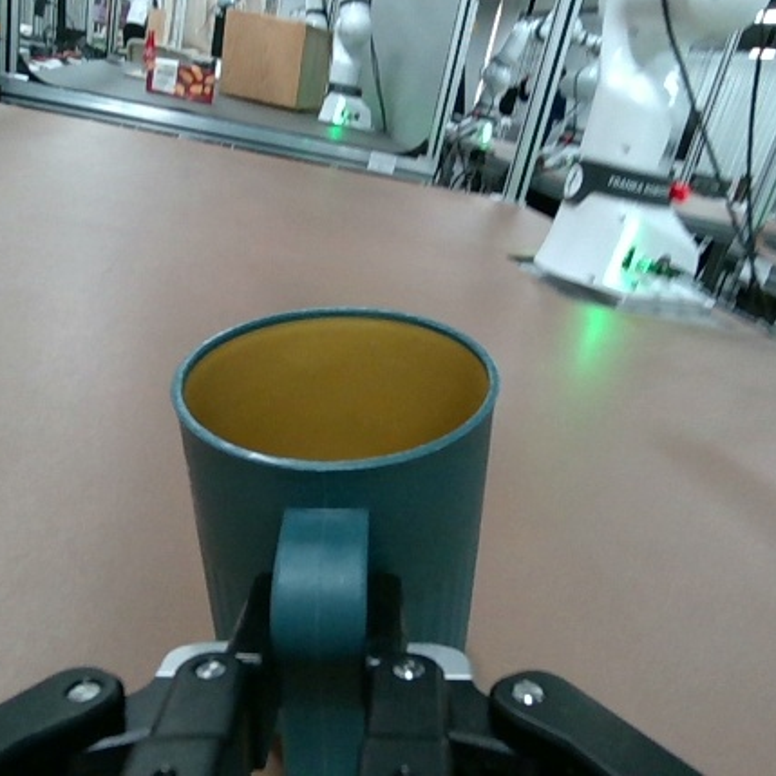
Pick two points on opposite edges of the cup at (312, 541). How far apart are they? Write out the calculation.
Real size: about 6.4 cm
Edge pixels: (204, 561), (480, 511)
Size in the image = sqrt((480 - 204)^2 + (561 - 511)^2) = 280 px
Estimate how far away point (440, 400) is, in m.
0.189
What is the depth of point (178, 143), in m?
1.330
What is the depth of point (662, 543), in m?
0.354
